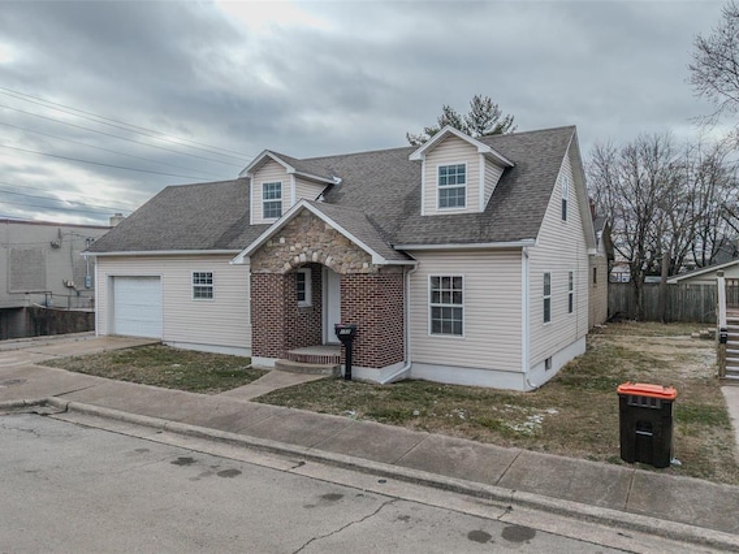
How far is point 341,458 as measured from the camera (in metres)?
7.03

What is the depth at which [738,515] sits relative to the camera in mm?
5319

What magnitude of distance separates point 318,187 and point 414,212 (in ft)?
12.1

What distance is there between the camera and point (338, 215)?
12.3 meters

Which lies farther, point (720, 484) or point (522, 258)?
point (522, 258)

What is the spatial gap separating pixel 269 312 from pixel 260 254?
1433mm

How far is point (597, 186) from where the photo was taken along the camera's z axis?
117 ft

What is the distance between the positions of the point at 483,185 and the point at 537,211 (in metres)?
1.44

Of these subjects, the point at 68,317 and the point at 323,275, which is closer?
the point at 323,275

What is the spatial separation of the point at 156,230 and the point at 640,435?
15.8 m

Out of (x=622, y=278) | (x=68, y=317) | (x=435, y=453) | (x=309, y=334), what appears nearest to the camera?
(x=435, y=453)

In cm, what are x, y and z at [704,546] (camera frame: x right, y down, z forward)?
(309, 249, 490)

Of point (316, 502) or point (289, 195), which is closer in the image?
point (316, 502)

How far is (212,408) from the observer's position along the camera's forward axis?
30.4ft

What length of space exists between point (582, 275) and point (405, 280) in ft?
26.6

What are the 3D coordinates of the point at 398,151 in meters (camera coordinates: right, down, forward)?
(0.94, -4.03, 17.12)

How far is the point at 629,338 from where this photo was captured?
2059cm

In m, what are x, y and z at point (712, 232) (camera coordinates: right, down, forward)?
(24.09, -3.16, 37.29)

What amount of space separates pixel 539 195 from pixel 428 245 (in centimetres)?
279

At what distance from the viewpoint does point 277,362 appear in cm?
1254

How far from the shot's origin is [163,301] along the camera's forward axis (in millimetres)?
16909

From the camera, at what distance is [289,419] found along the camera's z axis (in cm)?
864

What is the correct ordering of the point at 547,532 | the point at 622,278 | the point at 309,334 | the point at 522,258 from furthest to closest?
the point at 622,278
the point at 309,334
the point at 522,258
the point at 547,532
